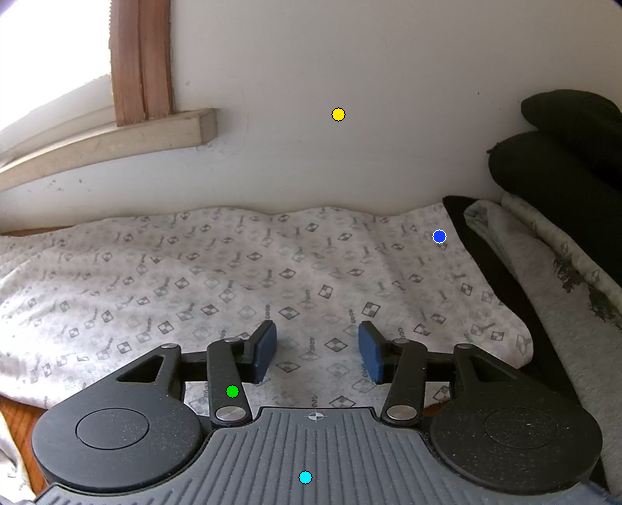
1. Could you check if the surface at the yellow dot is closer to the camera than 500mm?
yes
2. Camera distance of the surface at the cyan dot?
41mm
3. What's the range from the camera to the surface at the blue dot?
231mm
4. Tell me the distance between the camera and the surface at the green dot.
66mm
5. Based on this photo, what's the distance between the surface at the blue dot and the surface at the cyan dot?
224mm
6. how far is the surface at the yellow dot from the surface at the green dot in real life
218mm
